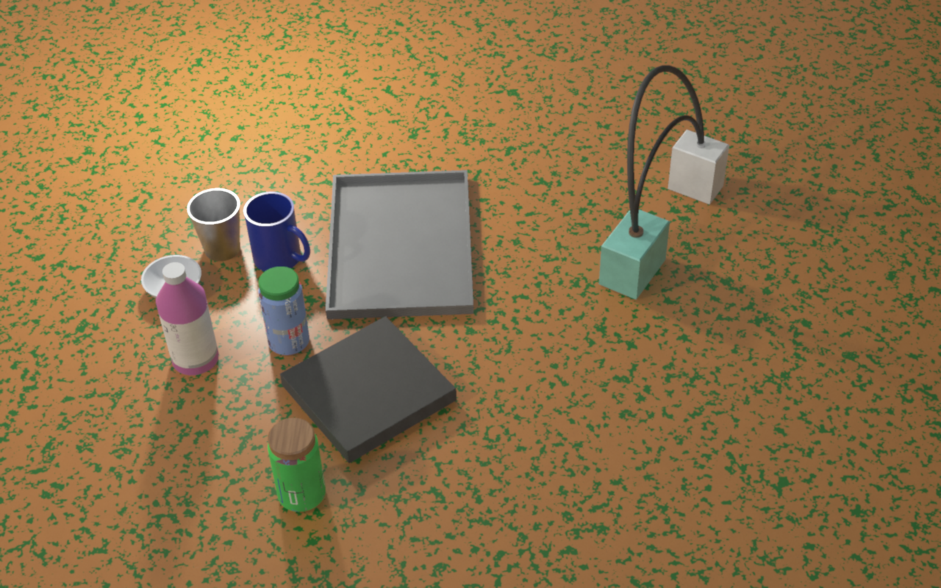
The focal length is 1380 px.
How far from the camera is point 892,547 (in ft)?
5.73

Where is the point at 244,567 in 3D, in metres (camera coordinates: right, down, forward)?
(-0.287, 0.346, 1.747)

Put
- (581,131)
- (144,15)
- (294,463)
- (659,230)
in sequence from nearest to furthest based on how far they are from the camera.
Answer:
(294,463), (659,230), (581,131), (144,15)

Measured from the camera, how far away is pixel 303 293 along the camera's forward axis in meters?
2.08

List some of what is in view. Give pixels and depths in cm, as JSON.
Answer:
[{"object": "jar", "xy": [296, 464], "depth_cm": 172.5}]

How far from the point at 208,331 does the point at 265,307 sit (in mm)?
89

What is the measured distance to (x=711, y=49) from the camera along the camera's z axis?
248.1 centimetres

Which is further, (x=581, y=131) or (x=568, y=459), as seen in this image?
(x=581, y=131)

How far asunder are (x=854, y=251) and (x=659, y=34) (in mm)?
622

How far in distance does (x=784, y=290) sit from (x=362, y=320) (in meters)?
0.63

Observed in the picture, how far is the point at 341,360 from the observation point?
1949 mm

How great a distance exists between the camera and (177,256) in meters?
2.10

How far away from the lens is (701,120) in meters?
2.14

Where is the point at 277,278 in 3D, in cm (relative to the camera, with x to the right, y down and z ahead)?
(-26.9, -2.2, 192.0)

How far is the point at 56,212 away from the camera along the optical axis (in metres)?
2.22

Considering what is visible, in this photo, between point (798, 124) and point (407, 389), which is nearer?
point (407, 389)

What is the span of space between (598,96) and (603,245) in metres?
0.46

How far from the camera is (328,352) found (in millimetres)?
1960
